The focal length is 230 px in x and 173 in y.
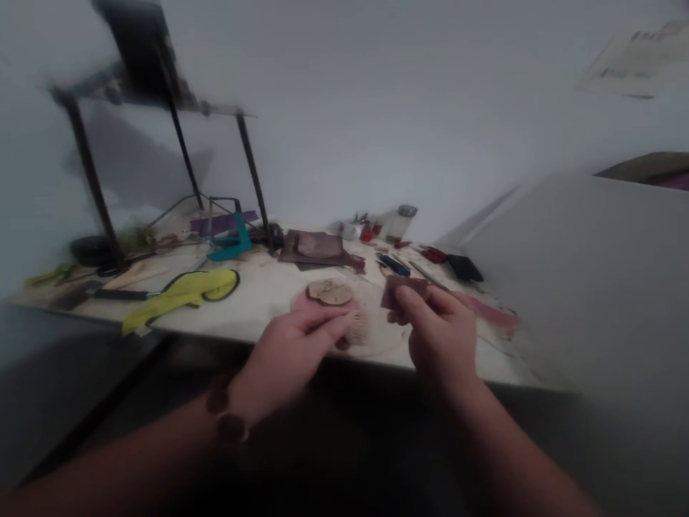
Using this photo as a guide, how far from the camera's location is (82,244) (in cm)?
49.4

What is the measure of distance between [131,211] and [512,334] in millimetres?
1154

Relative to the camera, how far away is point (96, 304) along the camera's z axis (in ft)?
1.42

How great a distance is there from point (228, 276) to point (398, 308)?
18.00 inches

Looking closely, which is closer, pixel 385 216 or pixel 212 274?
pixel 212 274

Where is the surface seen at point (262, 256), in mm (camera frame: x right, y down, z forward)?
(-265, -7, 698)

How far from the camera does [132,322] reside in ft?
1.36

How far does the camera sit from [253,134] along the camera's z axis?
44.96 inches

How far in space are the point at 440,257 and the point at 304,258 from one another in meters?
0.49

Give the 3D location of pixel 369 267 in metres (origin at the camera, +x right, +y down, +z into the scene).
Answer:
(0.080, 0.038, 0.756)

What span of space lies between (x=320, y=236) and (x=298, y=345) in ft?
2.32

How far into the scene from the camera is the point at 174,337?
914mm

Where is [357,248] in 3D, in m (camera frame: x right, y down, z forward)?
(0.043, -0.051, 0.855)

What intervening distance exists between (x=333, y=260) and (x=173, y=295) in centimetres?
45.8

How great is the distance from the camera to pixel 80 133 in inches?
12.84

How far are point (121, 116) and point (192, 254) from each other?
0.58 m

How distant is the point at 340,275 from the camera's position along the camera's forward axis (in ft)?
2.25

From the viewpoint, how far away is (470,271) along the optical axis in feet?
2.64

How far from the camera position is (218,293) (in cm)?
52.6
